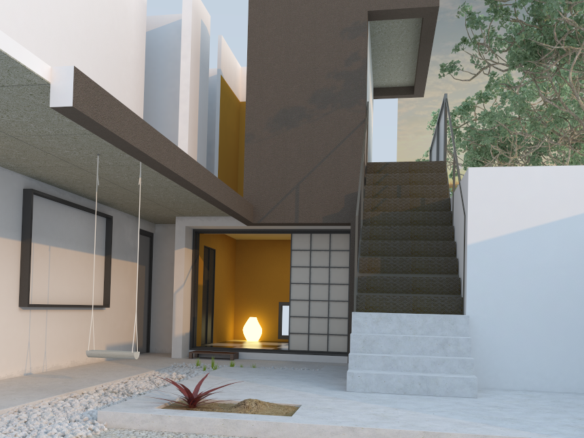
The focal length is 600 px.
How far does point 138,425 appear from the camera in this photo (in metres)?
4.00

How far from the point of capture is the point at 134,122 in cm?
472

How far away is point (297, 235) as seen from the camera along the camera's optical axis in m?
9.45

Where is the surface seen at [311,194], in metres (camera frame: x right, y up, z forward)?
(0.28, 0.34, 8.71)

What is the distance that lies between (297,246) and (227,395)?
182 inches

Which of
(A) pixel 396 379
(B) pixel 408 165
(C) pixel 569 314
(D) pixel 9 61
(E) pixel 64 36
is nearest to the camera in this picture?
(D) pixel 9 61

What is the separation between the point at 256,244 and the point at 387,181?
14.4 ft

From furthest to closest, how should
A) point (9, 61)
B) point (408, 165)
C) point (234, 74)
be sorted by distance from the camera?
point (234, 74)
point (408, 165)
point (9, 61)

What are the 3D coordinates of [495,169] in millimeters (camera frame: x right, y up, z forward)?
(2063, 492, 6259)

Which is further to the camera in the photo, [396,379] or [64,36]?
[64,36]

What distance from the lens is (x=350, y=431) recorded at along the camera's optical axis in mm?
3782

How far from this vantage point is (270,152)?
8896 mm

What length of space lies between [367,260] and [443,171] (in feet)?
7.94

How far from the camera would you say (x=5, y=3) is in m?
6.35

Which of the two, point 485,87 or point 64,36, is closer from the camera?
point 64,36

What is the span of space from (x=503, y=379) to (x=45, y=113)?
15.8 feet

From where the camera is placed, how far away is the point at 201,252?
32.9 ft

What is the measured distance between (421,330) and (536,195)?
1.77 metres

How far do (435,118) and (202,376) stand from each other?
10.2 m

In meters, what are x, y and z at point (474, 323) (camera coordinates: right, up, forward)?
(1.85, -1.06, 6.06)

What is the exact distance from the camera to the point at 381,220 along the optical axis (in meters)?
7.78

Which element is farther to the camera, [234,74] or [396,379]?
[234,74]

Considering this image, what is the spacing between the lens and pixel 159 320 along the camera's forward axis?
9.95 m
